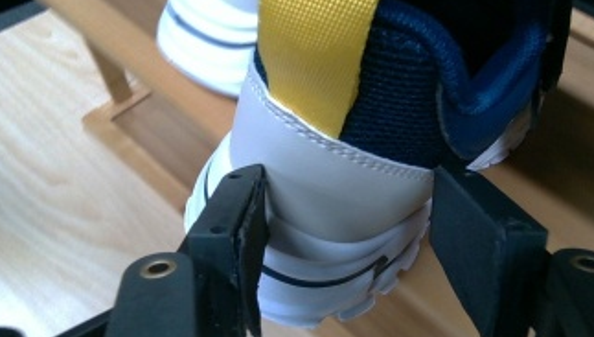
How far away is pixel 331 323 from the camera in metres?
0.318

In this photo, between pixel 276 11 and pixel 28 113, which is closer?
pixel 276 11

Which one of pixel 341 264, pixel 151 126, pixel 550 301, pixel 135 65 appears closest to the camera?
pixel 550 301

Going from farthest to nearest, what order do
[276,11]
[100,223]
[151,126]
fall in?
[151,126], [100,223], [276,11]

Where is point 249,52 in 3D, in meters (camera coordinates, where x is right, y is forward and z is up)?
(-0.020, 0.173, 0.050)

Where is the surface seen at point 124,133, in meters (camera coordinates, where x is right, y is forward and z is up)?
(-0.167, 0.395, 0.034)

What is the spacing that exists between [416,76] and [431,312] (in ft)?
0.297

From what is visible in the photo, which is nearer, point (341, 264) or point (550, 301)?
point (550, 301)

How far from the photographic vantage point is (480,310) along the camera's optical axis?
3.14 inches

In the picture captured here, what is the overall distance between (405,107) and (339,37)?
0.090ft

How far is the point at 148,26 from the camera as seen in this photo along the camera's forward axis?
21.8 centimetres

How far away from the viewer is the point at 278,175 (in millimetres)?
111

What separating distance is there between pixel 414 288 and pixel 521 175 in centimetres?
8.2

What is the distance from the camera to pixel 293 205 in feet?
0.381

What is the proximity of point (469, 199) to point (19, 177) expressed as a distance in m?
0.411

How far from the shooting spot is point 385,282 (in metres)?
0.152

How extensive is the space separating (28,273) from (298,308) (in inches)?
11.21

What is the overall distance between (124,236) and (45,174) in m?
0.102

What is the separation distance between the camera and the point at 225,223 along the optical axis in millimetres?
78

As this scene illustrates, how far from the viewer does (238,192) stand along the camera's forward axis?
0.298 ft

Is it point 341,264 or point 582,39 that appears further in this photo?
point 582,39

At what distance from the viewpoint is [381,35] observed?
103mm

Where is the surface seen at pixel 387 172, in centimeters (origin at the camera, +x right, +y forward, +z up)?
(2.7, 12.0, -0.1)
